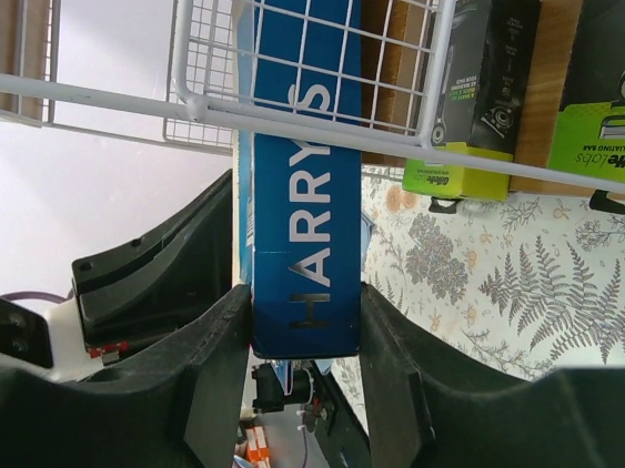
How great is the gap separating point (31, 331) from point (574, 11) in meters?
0.455

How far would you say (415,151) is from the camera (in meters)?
0.139

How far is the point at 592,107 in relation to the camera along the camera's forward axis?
0.914 ft

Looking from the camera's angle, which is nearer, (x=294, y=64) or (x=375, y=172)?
(x=294, y=64)

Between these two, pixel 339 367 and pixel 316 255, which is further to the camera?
pixel 339 367

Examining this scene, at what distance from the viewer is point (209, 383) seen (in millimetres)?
82

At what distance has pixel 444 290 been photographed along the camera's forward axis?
0.501 meters

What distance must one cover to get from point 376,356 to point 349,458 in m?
0.669

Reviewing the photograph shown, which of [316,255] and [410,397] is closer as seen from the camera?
[410,397]

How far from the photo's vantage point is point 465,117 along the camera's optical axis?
38.8 centimetres

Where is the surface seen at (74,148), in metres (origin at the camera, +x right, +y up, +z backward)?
(-0.457, 0.165, -0.830)

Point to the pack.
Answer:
[306, 164]

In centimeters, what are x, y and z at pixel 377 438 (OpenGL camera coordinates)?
(1.5, -4.8, -10.1)

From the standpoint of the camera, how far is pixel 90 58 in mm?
784

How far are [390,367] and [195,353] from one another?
38 mm

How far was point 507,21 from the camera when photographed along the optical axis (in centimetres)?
37.4

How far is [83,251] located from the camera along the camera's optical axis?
0.900 metres
